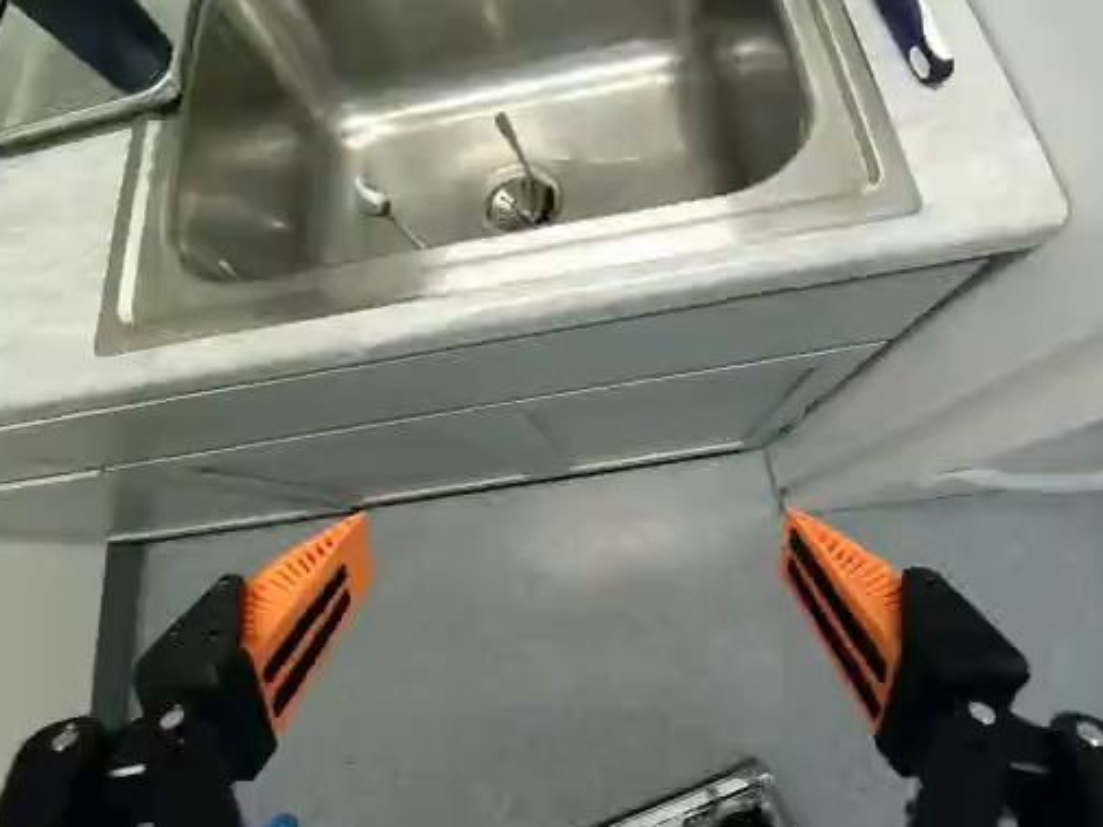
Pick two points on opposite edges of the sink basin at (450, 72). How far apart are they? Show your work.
Actual size ≈ 59.1 cm
Edges: (167, 117), (838, 12)
Apparent size = √((838 − 167)² + (117 − 12)²) = 679 px
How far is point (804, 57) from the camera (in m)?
0.41
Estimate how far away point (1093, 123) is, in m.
0.28
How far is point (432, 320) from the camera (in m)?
0.40
